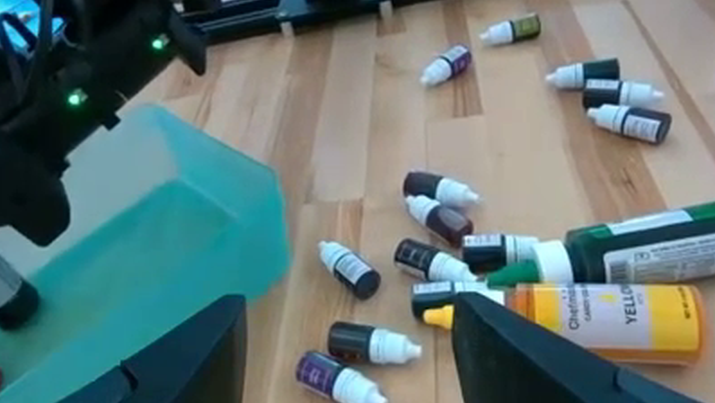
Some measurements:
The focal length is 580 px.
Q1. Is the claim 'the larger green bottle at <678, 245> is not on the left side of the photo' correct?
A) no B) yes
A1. B

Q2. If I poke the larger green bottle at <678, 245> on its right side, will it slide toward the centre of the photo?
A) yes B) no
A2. A

